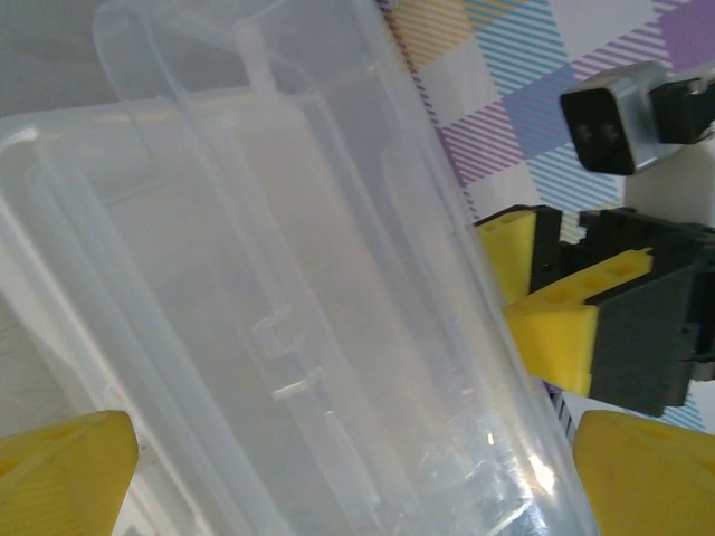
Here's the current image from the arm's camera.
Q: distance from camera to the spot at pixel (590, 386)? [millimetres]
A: Looks like 154 millimetres.
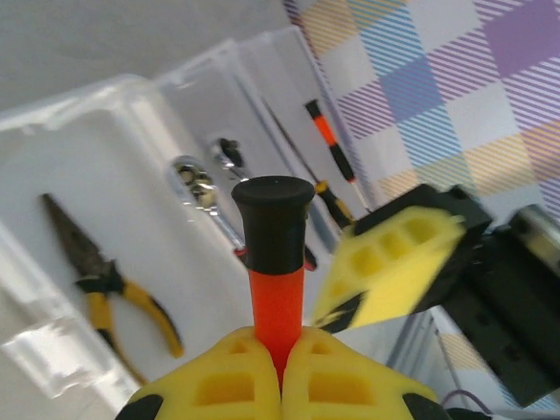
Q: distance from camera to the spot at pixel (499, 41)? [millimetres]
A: Looks like 571 millimetres.
